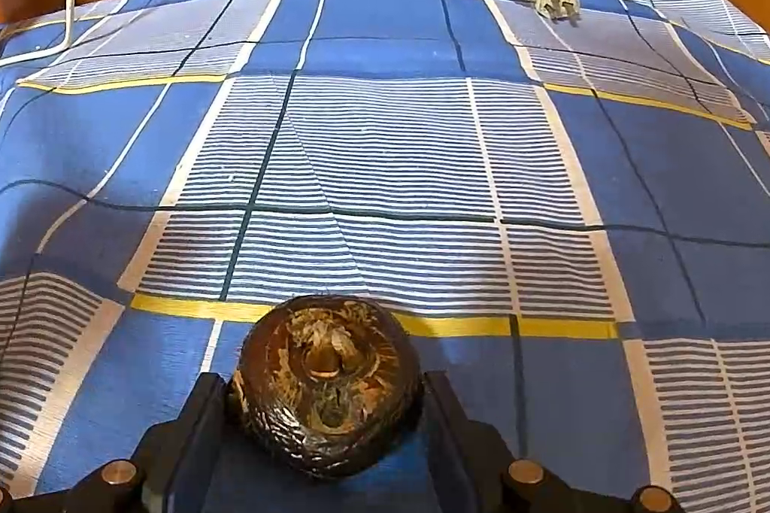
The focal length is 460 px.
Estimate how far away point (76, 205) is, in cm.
18.9
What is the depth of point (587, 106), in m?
0.209
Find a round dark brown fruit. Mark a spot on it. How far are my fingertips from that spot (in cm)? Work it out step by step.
Where the fingertips would meet: pixel (325, 388), depth ≈ 12.9 cm
Round dark brown fruit: pixel (323, 387), depth ≈ 10.1 cm
Ahead = object depth - fingertip depth = 10.1 - 12.9 = -2.8 cm
Right of the fingertips ≈ -0.1 cm
Down from the fingertips ≈ -0.8 cm
Distance = sqrt(ahead^2 + right^2 + down^2) = sqrt((-2.8)^2 + (-0.1)^2 + (-0.8)^2) = 2.9 cm
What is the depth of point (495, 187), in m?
0.174
